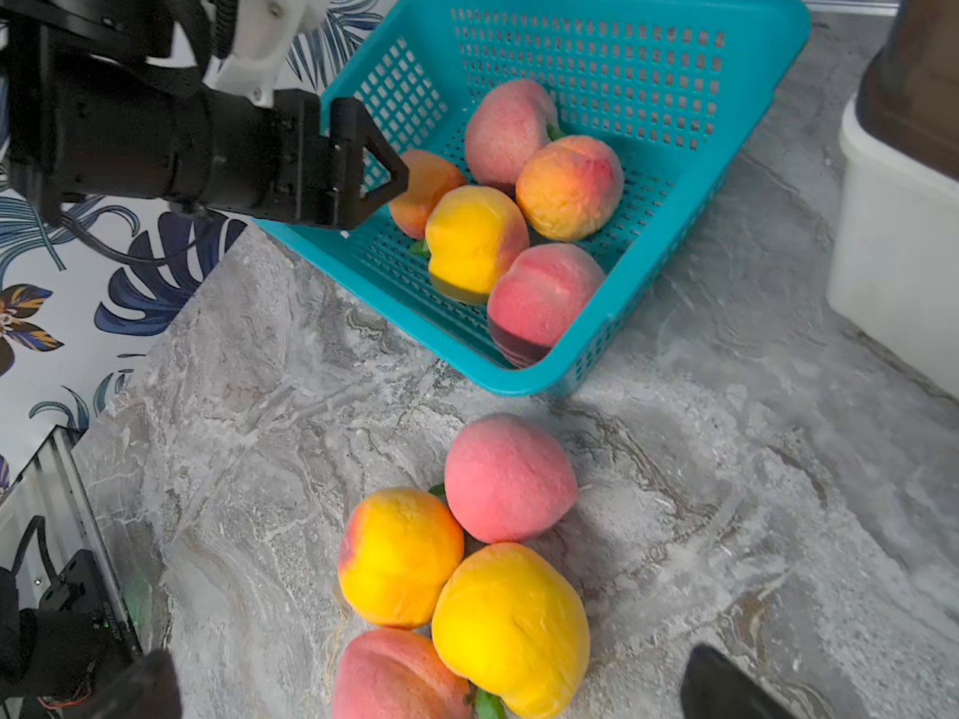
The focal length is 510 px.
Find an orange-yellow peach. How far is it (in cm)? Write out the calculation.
Location: (572, 178)
Edge pixels: (548, 146), (596, 230)
Apparent size = √((596 - 548)² + (230 - 146)²) = 97 px
Actual size ≈ 6.5 cm
Distance = focal length · actual size / apparent size = 510 · 6.5 / 97 = 34.2 cm
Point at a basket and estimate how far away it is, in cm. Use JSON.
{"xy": [659, 64], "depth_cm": 34.8}
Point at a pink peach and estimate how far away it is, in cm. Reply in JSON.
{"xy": [399, 699], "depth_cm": 26.2}
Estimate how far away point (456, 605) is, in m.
0.26
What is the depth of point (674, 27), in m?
0.33
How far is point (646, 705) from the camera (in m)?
0.27
